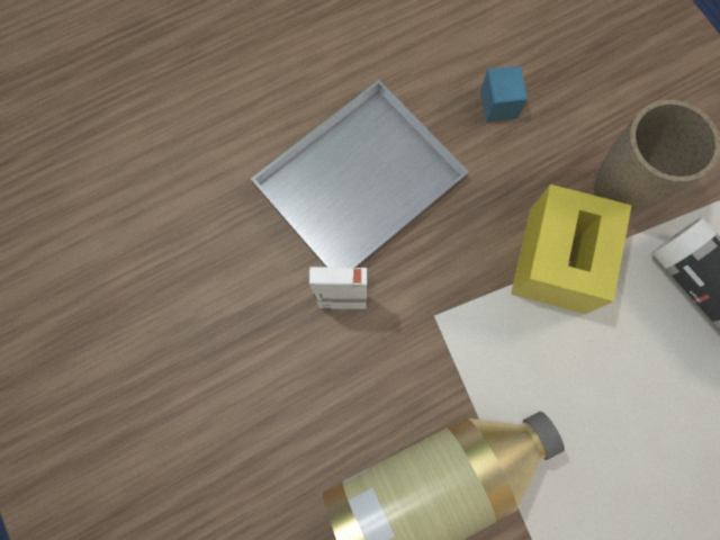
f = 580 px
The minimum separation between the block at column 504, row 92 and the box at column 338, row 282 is 181 millimeters.
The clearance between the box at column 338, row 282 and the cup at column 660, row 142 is 193 millimeters.
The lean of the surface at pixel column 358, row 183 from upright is 90°.
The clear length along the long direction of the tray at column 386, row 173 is 132 millimeters.
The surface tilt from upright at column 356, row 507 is 57°.
